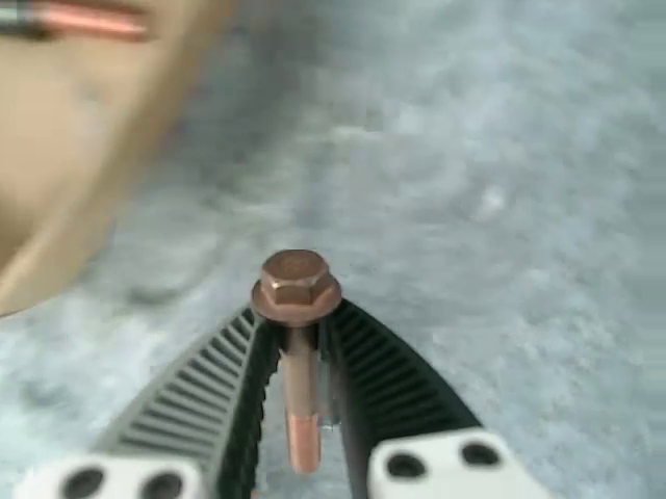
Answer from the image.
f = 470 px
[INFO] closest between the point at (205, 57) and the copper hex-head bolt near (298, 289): copper hex-head bolt near (298, 289)
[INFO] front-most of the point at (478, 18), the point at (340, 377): point at (340, 377)
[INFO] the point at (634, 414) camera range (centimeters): 16.2
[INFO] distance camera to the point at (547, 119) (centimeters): 15.3
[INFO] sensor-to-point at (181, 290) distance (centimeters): 16.9
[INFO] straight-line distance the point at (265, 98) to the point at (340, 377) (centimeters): 10.4
